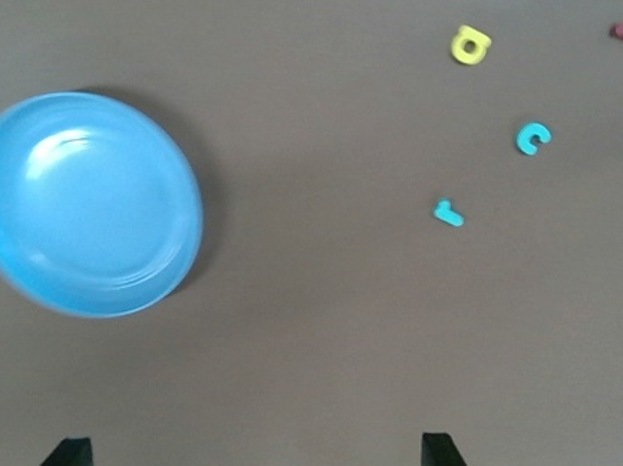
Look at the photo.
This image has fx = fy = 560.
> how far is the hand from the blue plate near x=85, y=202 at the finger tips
Looks like 37.9 centimeters.
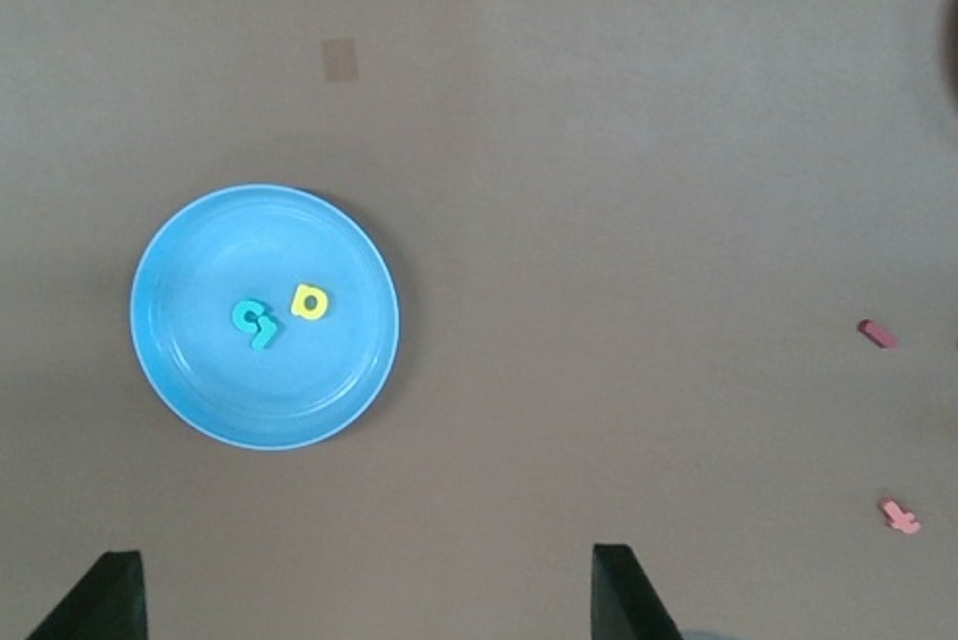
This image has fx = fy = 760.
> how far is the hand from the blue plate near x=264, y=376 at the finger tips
Looks like 43.2 centimeters.
